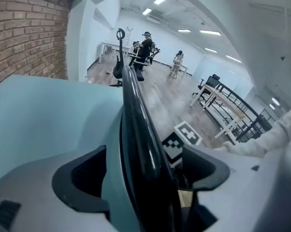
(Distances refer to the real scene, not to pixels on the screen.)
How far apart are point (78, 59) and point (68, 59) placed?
6.21 inches

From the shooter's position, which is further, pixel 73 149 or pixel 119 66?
pixel 119 66

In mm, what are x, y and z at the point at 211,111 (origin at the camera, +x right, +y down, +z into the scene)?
(2334, -93, 2747)

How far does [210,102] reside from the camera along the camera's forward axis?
284.9 cm

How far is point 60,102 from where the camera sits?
293 mm

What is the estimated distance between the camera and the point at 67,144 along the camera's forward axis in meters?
0.220

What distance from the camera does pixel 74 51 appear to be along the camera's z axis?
0.861m

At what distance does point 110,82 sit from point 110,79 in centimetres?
18.1

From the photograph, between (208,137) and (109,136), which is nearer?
(109,136)

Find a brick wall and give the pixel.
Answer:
(9, 29)

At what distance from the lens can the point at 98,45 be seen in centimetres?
235.6

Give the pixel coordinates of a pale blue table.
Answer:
(32,116)

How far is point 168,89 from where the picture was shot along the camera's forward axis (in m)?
3.043

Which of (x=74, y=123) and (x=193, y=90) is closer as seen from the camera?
(x=74, y=123)

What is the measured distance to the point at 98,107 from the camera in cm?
36.0

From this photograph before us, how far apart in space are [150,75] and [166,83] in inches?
30.21

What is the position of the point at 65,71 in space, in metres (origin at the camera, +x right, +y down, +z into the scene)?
(-1.249, -0.643, 0.977)

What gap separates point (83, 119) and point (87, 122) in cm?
2.2

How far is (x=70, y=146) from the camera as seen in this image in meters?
0.220
